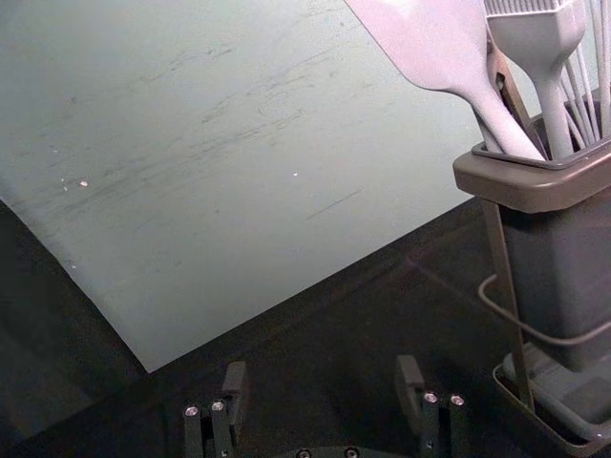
Operator: For this image, determine the depth of the spot at pixel [169, 71].
Robot: 58.9cm, roughly.
Operator: Which lies at the greater depth: the spot at pixel [597, 167] or the spot at pixel [290, 142]?
Robot: That would be the spot at pixel [290, 142].
Operator: Find the depth of the spot at pixel [237, 72].
Robot: That's 62.3cm.
Operator: Work out which of the spot at pixel [172, 66] and the spot at pixel [152, 302] is closer to the camera.
Robot: The spot at pixel [172, 66] is in front.
Operator: Does the spot at pixel [554, 25] sit beyond the 31cm mark from the camera? Return a boolean.
Robot: false
Operator: distance the spot at pixel [554, 25] and the spot at pixel [597, 167]
Robot: Just about 7.4cm.
